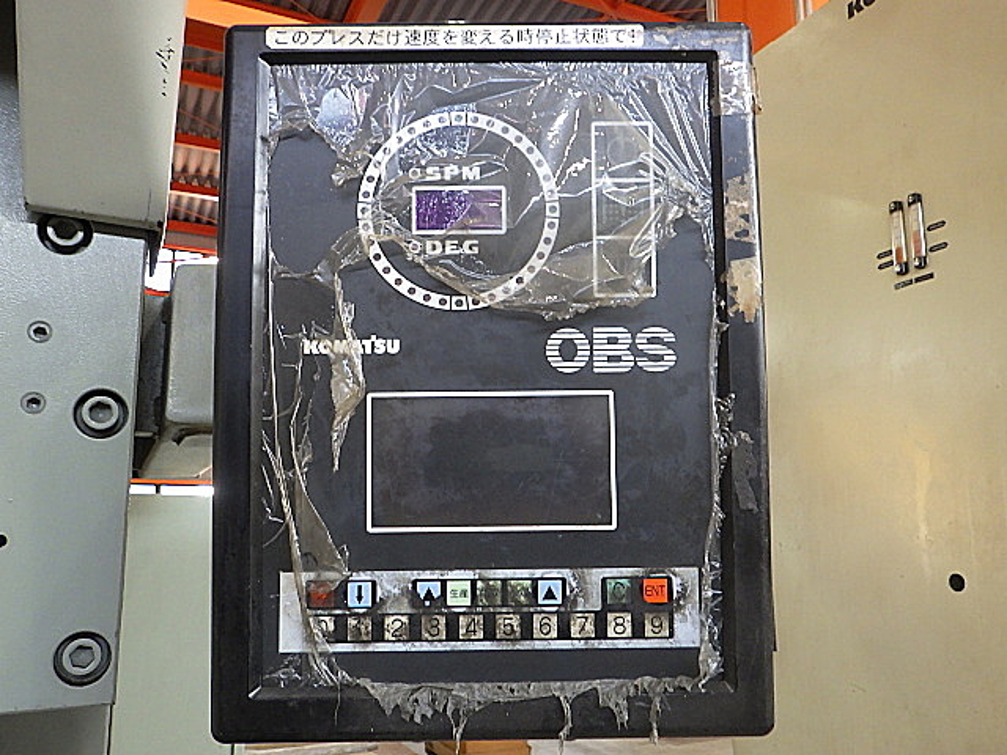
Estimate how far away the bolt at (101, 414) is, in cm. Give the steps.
Edges: (73, 413), (128, 413)
Physical size ≈ 4.0 cm
Size in the image = 128 - 73 = 55 px
Focal length ≈ 810 px
Distance = focal length × physical size / size in the image = 810 × 4.0 / 55 = 58.9 cm
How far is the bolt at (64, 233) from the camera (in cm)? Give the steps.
Edges: (37, 234), (93, 234)
Physical size ≈ 4.1 cm
Size in the image = 93 - 37 = 56 px
Distance = focal length × physical size / size in the image = 810 × 4.1 / 56 = 59.3 cm
